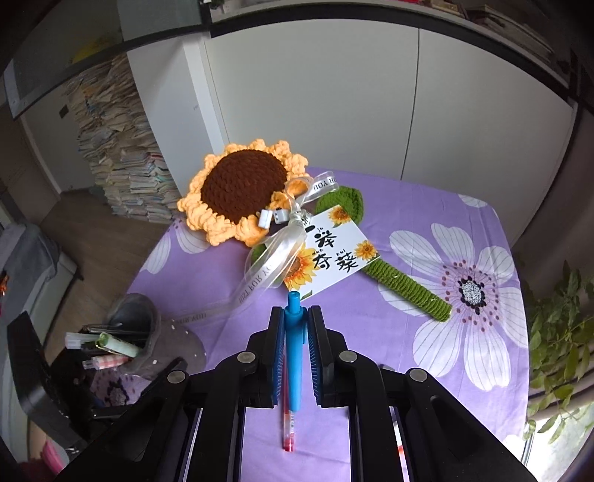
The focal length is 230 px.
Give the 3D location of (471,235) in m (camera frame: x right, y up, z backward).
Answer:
(0.284, 0.014, -0.294)

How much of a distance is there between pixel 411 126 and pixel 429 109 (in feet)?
0.236

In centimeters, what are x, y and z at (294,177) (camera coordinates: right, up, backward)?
(-0.4, 9.1, -32.0)

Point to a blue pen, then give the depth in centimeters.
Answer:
(295,356), 12.8 centimeters

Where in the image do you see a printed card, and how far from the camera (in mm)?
[330,256], 259 mm

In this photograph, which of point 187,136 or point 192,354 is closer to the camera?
point 192,354

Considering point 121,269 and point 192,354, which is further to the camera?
point 121,269

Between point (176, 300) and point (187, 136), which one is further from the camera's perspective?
point (187, 136)

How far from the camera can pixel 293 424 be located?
0.545 feet

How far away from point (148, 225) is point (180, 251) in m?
1.118

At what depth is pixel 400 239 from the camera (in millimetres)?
301

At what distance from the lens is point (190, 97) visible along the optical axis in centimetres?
48.6

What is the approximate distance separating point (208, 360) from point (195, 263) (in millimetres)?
142

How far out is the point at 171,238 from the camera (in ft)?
1.120

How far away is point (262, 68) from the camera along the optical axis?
455 mm

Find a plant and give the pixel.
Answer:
(558, 334)

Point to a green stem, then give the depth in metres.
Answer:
[409,285], 0.230 metres

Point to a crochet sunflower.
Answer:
(241,192)

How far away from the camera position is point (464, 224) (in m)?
0.311

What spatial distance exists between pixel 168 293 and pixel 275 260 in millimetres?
167

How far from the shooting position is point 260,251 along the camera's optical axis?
0.885 ft

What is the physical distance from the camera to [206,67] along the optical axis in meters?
0.463
